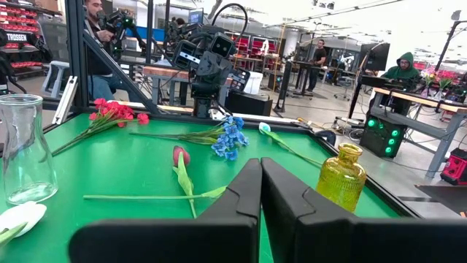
Which half of the picture would contain the vase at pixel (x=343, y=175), right or left, after a flip that keeps the top and bottom edges where they are?
Options: right | left
left
If a hook dragged the vase horizontally until it lined up with the picture's centre, would it move left or right?
Options: right | left
left
